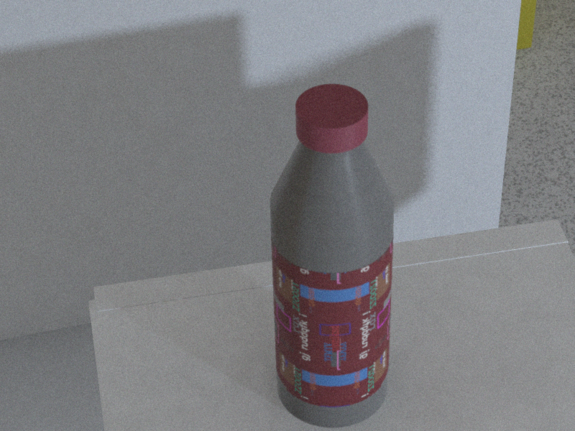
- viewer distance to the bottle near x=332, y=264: 63.4 cm
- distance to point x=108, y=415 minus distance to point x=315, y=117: 11.0 cm
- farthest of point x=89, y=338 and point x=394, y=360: point x=89, y=338
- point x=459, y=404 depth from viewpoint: 71.5 cm
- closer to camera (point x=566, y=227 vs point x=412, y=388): point x=412, y=388
